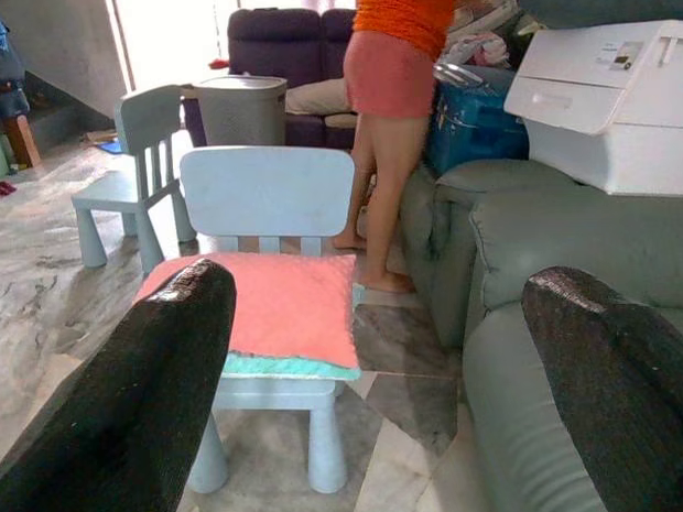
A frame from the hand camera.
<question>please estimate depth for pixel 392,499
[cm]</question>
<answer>Roughly 94.9 centimetres.</answer>
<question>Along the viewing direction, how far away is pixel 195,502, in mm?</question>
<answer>Its depth is about 941 millimetres.</answer>
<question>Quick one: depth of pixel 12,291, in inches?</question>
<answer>It's about 62.3 inches away.</answer>
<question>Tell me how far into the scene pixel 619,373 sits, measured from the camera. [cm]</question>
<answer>About 7.0 centimetres from the camera.</answer>
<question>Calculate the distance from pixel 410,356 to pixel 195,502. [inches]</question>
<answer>Around 26.6 inches, point to point.</answer>
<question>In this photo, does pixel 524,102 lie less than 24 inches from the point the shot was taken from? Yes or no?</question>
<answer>No</answer>
